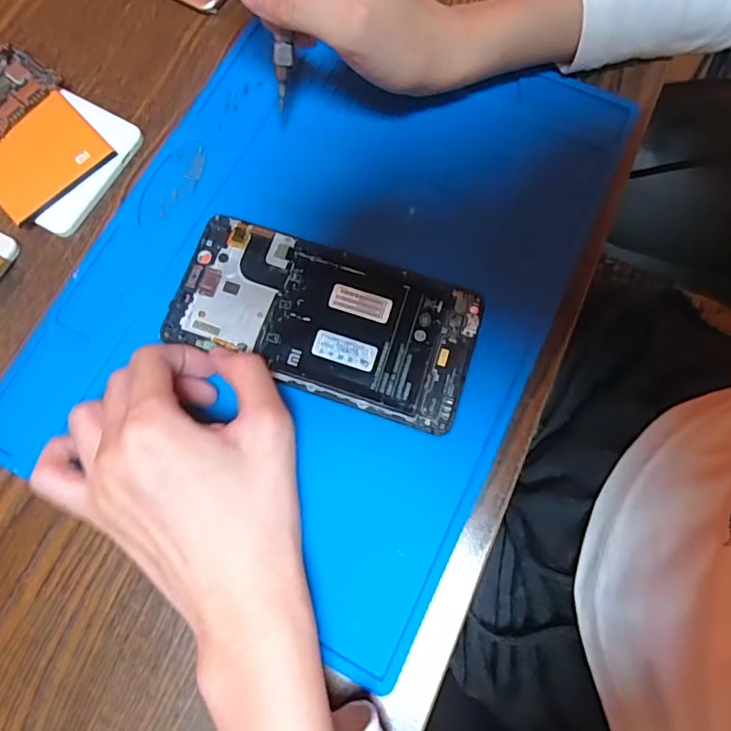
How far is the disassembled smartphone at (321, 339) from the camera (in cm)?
27.2
